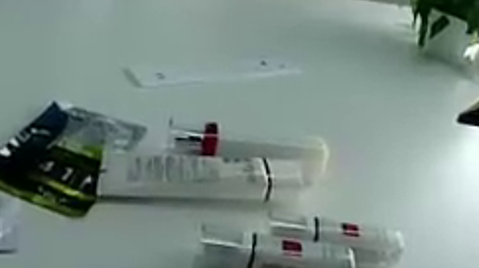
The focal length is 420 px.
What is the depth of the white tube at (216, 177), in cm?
38.7
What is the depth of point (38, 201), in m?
0.324
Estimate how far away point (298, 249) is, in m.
0.297
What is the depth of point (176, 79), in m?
0.586
